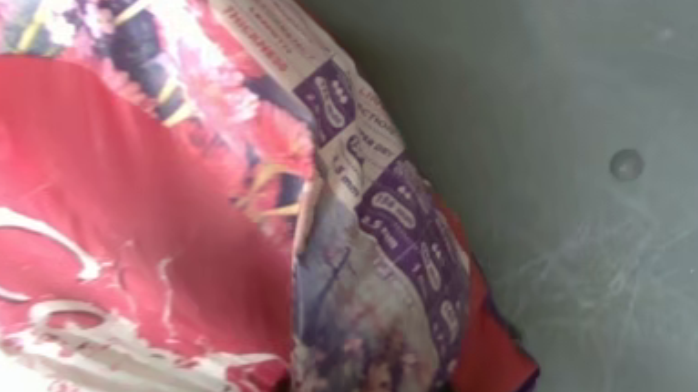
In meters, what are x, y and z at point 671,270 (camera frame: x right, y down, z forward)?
(0.068, 0.016, 0.124)

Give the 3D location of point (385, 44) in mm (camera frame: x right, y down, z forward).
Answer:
(8, -32, 125)

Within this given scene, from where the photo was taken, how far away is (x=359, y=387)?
75 millimetres

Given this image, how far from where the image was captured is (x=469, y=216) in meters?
0.130

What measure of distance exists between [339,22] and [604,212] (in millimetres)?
69

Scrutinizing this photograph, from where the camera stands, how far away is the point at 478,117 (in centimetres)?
12.6

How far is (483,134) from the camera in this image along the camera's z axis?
0.413 feet

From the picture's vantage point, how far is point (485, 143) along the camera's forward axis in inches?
4.97

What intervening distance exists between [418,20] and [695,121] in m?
0.059

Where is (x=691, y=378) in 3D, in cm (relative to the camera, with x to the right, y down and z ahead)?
(7.4, 4.0, 12.8)

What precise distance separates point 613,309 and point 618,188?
26mm

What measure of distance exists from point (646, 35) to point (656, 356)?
6.8 centimetres

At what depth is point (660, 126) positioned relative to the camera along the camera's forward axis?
0.120 metres

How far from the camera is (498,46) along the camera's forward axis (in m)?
0.122

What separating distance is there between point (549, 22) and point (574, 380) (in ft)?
0.255

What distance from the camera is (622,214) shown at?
124mm

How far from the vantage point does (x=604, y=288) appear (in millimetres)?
127
